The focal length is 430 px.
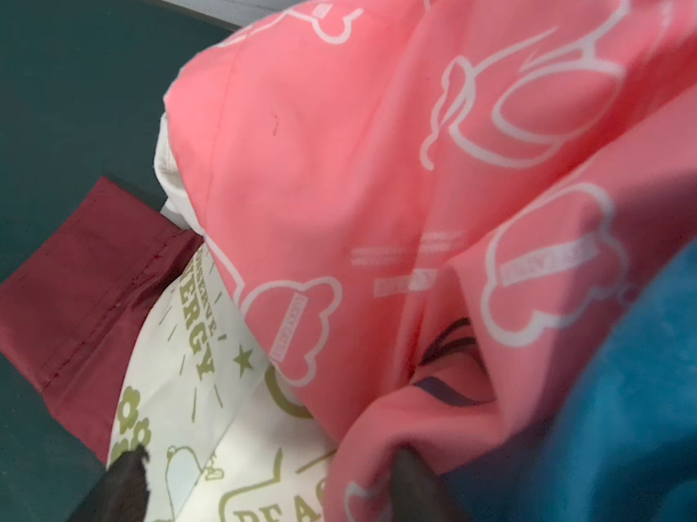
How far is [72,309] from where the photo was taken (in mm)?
199

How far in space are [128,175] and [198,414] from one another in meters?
0.149

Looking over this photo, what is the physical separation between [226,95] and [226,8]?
183 millimetres

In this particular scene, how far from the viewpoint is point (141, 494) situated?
8.8 centimetres

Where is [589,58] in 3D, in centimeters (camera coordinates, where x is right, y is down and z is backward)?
(5.2, -4.3, -10.8)

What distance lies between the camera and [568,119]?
10.9 centimetres

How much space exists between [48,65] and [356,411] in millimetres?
257

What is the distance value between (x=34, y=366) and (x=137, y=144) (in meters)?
0.128

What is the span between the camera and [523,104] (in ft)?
0.363

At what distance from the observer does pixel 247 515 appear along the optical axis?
142 millimetres

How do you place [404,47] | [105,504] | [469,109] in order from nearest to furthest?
[105,504], [469,109], [404,47]

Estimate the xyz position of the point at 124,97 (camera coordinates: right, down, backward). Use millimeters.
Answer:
(-138, -94, -240)

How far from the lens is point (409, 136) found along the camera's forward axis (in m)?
0.133

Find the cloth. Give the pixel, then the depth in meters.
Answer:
(398, 122), 0.133 meters

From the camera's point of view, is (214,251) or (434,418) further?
(214,251)

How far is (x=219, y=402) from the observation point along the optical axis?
0.145 metres

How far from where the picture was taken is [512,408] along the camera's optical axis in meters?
0.090

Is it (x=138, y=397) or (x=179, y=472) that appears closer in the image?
(x=179, y=472)
